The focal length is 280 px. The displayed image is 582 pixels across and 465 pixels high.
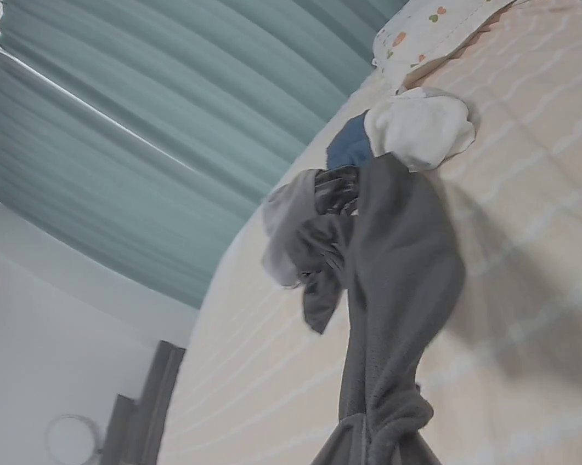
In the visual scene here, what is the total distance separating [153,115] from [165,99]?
0.140 metres

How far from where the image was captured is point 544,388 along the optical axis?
0.388ft

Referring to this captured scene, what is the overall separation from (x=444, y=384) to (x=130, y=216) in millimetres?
2594

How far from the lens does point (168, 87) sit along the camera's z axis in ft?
5.301

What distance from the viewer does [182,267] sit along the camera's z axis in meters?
2.654

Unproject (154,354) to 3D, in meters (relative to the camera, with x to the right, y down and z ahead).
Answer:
(-1.391, 1.135, 2.615)

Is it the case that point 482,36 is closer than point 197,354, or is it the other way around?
point 482,36

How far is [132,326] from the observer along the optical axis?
104.14 inches

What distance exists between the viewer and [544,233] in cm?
17.5

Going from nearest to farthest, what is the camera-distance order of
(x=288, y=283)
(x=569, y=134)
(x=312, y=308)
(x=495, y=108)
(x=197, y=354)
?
(x=569, y=134)
(x=495, y=108)
(x=312, y=308)
(x=288, y=283)
(x=197, y=354)

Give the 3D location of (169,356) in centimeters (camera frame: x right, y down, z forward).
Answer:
(-125.8, 117.6, 266.1)

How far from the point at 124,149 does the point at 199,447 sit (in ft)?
6.322

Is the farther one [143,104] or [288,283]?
[143,104]

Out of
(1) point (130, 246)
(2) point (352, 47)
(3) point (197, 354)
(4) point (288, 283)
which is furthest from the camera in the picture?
(1) point (130, 246)

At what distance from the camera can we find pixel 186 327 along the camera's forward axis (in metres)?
2.924

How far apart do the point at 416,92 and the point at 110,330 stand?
3.248m

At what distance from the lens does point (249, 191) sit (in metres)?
2.023

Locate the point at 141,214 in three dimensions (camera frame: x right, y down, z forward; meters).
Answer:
(-1.219, -0.164, 2.287)

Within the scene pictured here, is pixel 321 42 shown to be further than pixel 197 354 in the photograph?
Yes

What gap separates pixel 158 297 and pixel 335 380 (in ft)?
9.963

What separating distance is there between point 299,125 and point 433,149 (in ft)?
4.656

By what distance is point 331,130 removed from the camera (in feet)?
3.713

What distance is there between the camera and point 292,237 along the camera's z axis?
0.543 m
